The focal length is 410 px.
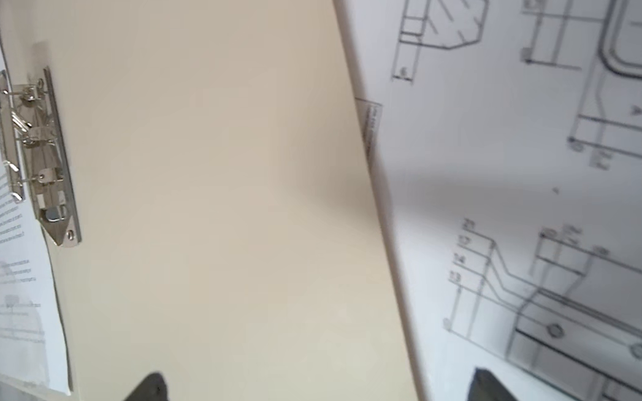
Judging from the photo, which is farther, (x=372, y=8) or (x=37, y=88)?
(x=37, y=88)

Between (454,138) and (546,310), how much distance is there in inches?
1.74

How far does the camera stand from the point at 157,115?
179mm

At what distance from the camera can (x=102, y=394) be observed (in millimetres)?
259

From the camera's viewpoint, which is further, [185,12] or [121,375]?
[121,375]

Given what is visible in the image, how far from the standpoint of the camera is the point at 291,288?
0.15 meters

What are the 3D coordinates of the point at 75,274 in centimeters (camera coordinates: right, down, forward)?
(-14.9, 4.1, 25.5)

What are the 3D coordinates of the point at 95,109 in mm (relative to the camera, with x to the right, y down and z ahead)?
(-118, -45, 212)

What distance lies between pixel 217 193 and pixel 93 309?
0.14 m

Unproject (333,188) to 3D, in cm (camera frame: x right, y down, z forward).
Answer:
(0.4, -0.4, 13.1)

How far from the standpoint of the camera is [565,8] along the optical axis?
87mm

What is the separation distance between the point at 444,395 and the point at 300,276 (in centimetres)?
5.5

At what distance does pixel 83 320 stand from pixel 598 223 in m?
0.27

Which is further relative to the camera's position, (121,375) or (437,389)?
(121,375)

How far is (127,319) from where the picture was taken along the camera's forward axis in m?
0.23

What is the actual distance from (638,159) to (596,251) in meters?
0.02

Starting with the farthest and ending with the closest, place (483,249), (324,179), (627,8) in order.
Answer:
(324,179), (483,249), (627,8)

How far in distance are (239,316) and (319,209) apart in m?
0.06

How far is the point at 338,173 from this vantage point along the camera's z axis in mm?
130

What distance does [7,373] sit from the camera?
1.246ft

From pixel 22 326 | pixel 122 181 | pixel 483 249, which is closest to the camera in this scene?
pixel 483 249

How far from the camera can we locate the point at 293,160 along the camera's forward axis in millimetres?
139

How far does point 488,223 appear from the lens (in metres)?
0.11
